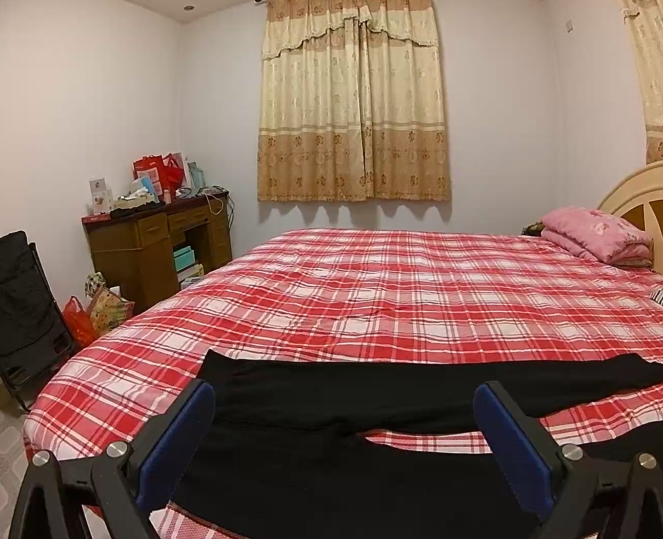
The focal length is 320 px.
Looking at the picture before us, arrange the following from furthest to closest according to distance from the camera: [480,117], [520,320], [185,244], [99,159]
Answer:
1. [185,244]
2. [480,117]
3. [99,159]
4. [520,320]

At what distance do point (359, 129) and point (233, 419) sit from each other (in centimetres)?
221.1

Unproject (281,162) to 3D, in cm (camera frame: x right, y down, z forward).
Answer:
(-40.0, -85.7, 241.1)

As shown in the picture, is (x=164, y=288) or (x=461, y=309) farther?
(x=164, y=288)

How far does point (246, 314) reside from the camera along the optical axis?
67.9cm

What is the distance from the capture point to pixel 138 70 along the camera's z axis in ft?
6.220

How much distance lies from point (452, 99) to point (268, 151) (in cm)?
150.2

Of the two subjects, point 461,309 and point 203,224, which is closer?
point 461,309

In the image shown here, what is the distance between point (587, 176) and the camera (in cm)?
153.7

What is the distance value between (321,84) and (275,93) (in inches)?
15.26

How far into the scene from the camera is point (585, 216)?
3.641 ft

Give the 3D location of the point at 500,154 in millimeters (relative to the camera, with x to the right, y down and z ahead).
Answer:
(1275, -900, 2046)

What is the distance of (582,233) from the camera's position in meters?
1.068

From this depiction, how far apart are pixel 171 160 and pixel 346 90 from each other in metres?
1.496

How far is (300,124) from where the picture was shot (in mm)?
2290

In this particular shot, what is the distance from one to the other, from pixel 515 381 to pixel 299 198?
2252mm

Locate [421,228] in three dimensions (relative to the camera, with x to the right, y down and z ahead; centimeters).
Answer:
(70.1, -32.2, 238.2)

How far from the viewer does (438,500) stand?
23.8cm

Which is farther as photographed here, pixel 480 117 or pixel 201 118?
pixel 201 118

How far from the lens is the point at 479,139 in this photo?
2058 millimetres

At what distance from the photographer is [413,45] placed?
190.3 centimetres

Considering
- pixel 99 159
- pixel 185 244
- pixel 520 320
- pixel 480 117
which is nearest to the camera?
pixel 520 320

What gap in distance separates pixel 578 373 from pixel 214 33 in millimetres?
3398
